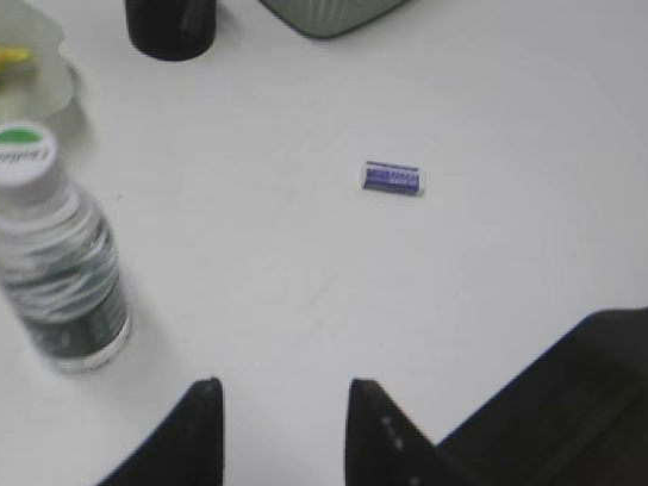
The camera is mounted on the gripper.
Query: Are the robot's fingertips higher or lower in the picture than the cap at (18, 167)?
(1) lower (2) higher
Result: (1)
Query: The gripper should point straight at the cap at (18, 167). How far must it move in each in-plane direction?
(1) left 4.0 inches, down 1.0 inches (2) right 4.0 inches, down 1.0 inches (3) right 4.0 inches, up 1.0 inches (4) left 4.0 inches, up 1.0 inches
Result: (4)
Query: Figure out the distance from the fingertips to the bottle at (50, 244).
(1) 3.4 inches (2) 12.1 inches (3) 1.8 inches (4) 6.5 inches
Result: (4)
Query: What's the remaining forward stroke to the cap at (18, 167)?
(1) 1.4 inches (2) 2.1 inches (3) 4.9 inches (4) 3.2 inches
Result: (3)
